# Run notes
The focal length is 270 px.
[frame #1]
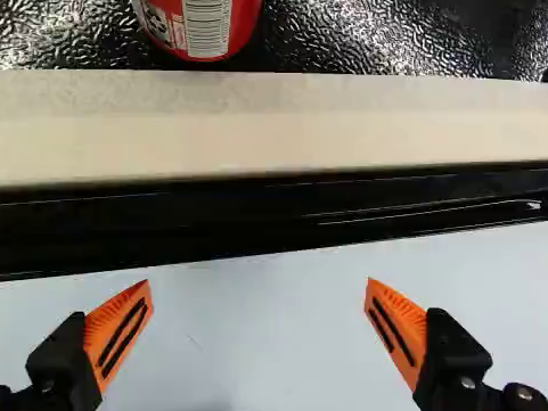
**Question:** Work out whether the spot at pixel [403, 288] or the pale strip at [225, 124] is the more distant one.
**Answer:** the spot at pixel [403, 288]

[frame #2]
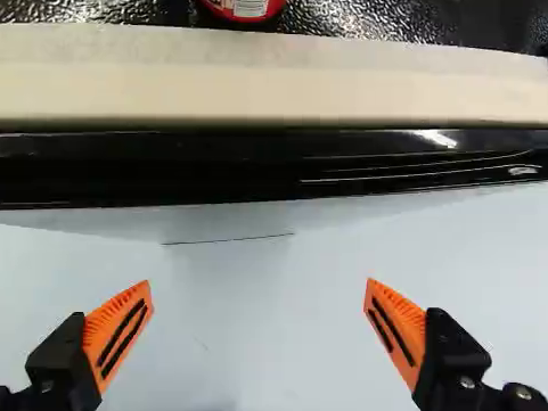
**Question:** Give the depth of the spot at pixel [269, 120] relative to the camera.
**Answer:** about 6.0 in

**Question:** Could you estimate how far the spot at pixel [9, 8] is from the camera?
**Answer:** about 5.1 in

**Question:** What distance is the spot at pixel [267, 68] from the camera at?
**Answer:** about 6.1 in

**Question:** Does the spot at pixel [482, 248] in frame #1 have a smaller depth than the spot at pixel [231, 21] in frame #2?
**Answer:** no

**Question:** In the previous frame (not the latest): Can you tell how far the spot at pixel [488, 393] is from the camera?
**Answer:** about 4.1 in

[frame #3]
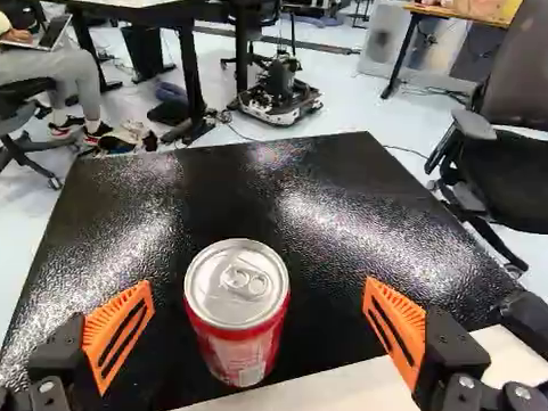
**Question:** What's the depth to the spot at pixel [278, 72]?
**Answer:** about 86.3 in

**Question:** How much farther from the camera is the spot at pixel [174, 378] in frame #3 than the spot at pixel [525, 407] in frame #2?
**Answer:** 3.6 in

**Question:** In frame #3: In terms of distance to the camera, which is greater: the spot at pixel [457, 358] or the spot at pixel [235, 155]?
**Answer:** the spot at pixel [235, 155]

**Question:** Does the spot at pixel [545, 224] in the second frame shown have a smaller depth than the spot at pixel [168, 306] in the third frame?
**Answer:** no

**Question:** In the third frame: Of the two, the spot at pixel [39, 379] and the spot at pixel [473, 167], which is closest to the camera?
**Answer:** the spot at pixel [39, 379]

